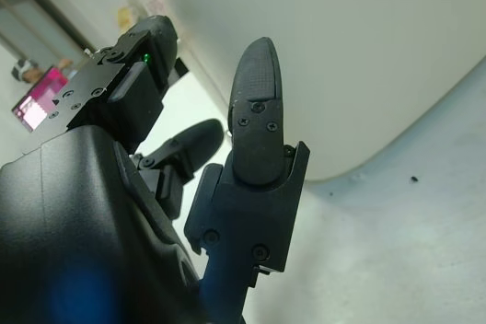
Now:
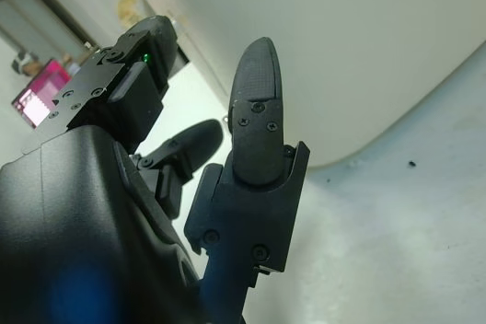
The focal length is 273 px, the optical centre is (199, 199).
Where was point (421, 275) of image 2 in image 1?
[425, 292]
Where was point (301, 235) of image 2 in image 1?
[305, 248]
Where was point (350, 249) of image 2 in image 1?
[354, 264]
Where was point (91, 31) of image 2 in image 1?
[91, 38]
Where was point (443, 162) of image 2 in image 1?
[444, 178]
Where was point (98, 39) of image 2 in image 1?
[97, 46]
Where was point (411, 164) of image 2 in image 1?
[414, 179]
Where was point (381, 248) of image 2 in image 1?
[385, 264]
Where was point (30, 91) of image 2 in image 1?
[31, 98]
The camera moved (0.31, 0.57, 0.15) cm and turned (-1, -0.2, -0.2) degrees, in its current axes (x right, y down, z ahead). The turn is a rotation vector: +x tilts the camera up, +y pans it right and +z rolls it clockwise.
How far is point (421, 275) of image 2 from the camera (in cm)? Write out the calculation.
In image 1: (425, 292)
Lens distortion: small
Corrected for the turn = (425, 292) rotated by (1, 0.2, 0.2) degrees = (425, 288)
Shift in y = 288 − 275 = 13 px
Pixels from centre = 288 − 199 = 89 px
Depth = (focal length × move down − pixels from centre × move ahead) ÷ shift = (273 × 0.57 − 89 × 0.15) ÷ 13 = (155.61 − 13.35) ÷ 13 = 142.26 ÷ 13 = 10.9 cm
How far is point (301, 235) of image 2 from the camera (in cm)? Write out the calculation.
In image 1: (305, 248)
Lens distortion: small
Corrected for the turn = (305, 248) rotated by (1, 0.2, 0.2) degrees = (306, 244)
Shift in y = 244 − 235 = 9 px, too small to triangulate
Estimated depth ≈ 16.0 cm
